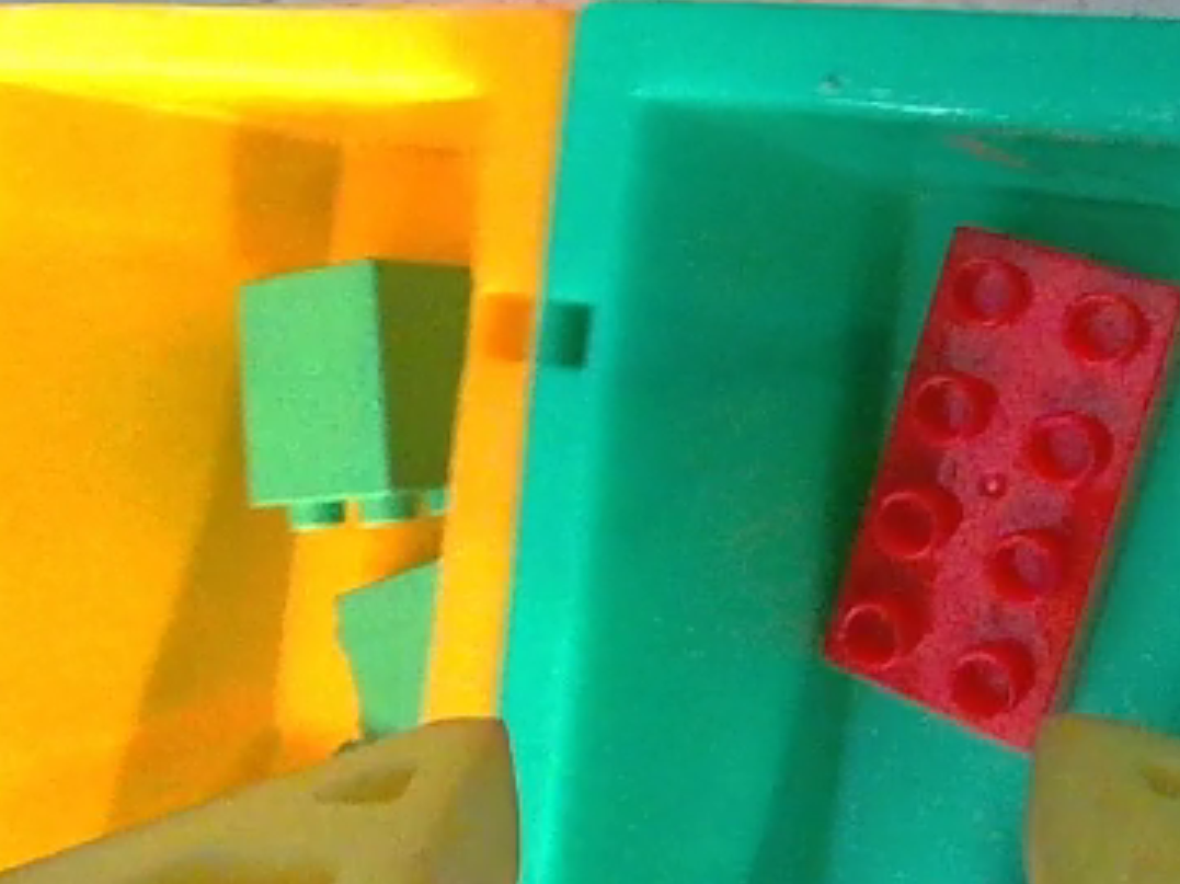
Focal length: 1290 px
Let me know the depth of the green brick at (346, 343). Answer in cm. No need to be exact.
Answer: 21 cm
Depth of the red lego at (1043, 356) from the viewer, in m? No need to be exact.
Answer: 0.17 m
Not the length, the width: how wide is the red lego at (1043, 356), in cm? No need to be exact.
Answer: 3 cm
